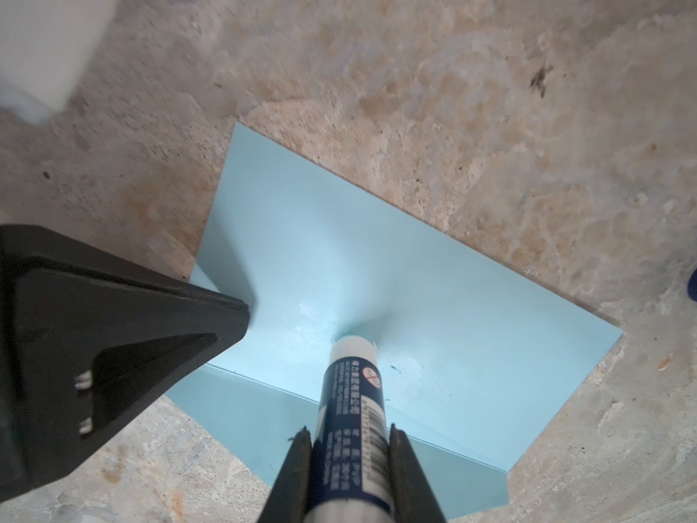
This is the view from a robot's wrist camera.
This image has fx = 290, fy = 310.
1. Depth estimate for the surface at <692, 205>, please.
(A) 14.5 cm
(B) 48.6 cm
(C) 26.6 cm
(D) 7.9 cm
A
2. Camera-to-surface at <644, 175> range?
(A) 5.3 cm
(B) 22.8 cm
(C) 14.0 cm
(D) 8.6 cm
C
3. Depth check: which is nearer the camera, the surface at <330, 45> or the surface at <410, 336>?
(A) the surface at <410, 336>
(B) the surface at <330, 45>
B
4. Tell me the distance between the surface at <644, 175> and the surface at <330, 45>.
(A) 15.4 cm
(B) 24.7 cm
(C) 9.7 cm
A
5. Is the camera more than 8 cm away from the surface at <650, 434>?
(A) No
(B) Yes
B
